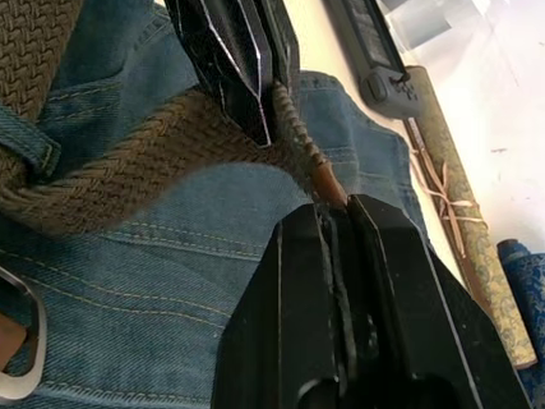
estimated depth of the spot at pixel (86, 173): 6.1 in
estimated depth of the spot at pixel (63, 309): 6.9 in
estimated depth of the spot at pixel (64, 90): 7.6 in
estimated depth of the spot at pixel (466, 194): 22.3 in
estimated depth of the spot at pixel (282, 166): 5.8 in
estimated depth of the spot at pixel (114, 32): 8.6 in
